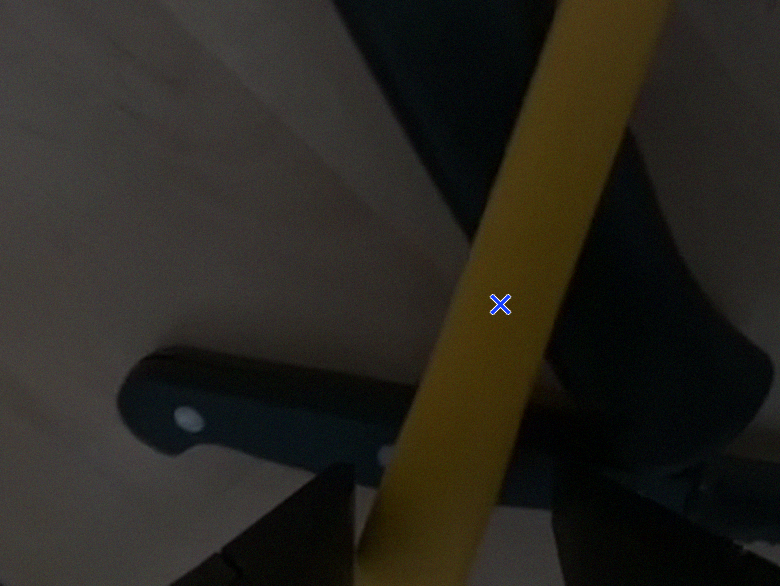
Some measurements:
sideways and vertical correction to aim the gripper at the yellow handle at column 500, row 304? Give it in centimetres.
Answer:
right: 0.3 / up: 3.5
